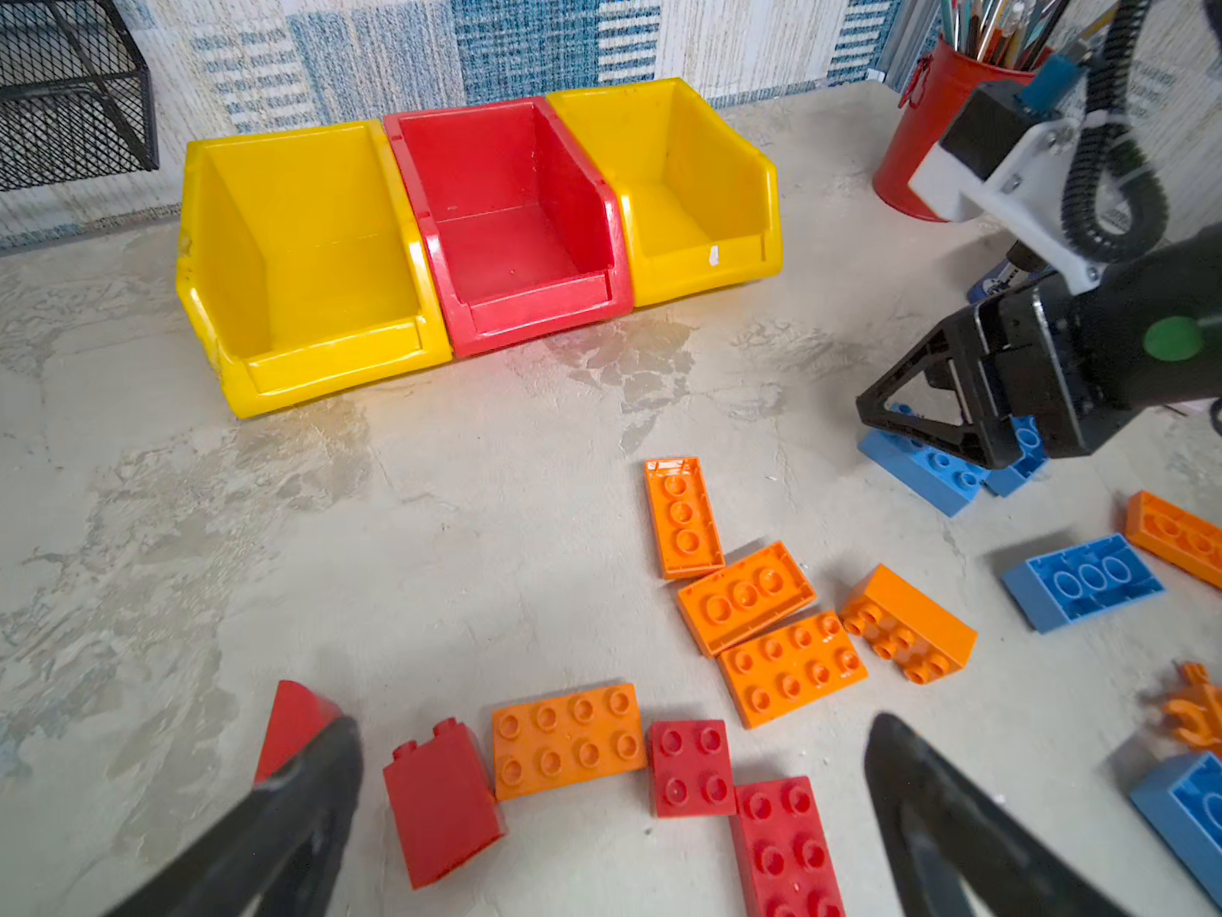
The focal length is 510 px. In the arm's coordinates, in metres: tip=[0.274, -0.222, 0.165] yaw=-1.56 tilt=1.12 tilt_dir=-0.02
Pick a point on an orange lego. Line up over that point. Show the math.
Orange lego: pixel (567, 740)
Where the gripper would land: (584, 808)
Gap right in the picture ≈ -0.009 m
Gap up in the picture ≈ 0.022 m
Picture right, in the arm's axes = (cos(yaw), sin(yaw)) = (cos(-1.56), sin(-1.56)) = (0.011, -1.000)
Picture up, in the arm's axes = (-sin(yaw), cos(yaw)) = (1.000, 0.011)
Move = gap right * picture right + gap up * picture up = -0.009 * (0.011, -1.000) + 0.022 * (1.000, 0.011) = (0.022, 0.009) m
New position = tip + move = (0.274, -0.222) + (0.022, 0.009) = (0.296, -0.213) m
Length of the move = sqrt(0.022^2 + 0.009^2) = 0.024 m
Lined up already (within 0.02 m)? 0.024 >= 0.02, so no
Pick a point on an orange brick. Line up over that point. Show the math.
Orange brick: pixel (796, 663)
Where the gripper would land: (584, 808)
Gap right in the picture ≈ 0.099 m
Gap up in the picture ≈ 0.052 m
Picture right, in the arm's axes = (cos(yaw), sin(yaw)) = (cos(-1.56), sin(-1.56)) = (0.011, -1.000)
Picture up, in the arm's axes = (-sin(yaw), cos(yaw)) = (1.000, 0.011)
Move = gap right * picture right + gap up * picture up = 0.099 * (0.011, -1.000) + 0.052 * (1.000, 0.011) = (0.053, -0.098) m
New position = tip + move = (0.274, -0.222) + (0.053, -0.098) = (0.327, -0.320) m
Length of the move = sqrt(0.053^2 + (-0.098)^2) = 0.111 m
Lined up already (within 0.02 m)? 0.111 >= 0.02, so no
